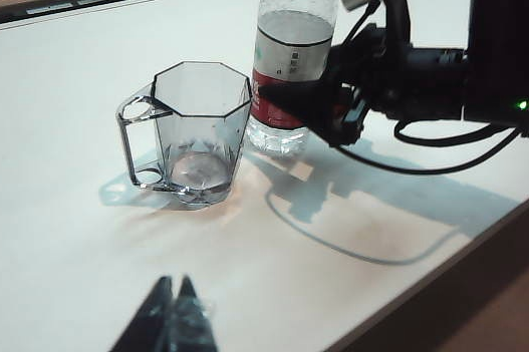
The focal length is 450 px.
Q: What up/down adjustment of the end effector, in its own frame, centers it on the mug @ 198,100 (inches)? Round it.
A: 4 in down
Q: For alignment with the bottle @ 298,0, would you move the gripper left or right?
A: Right
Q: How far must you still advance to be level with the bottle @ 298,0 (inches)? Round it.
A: About 11 in
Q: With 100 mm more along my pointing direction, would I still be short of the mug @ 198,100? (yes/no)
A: Yes
